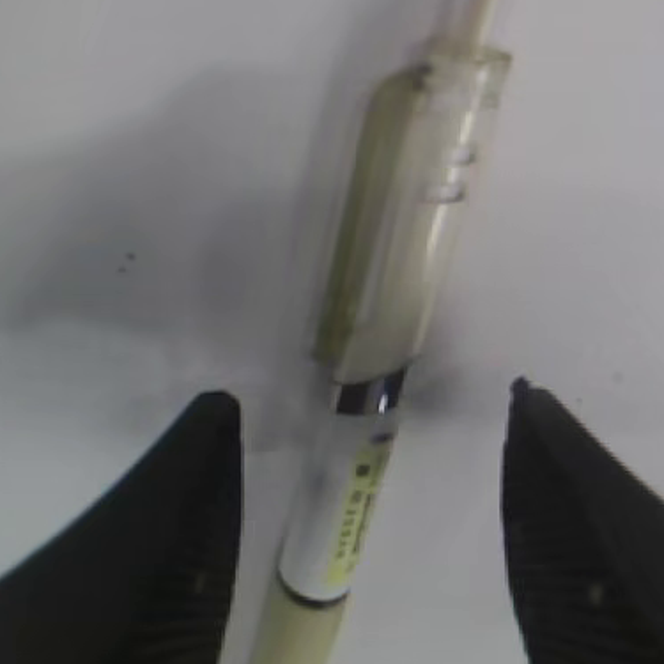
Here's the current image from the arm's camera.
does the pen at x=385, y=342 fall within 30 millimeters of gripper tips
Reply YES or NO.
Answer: YES
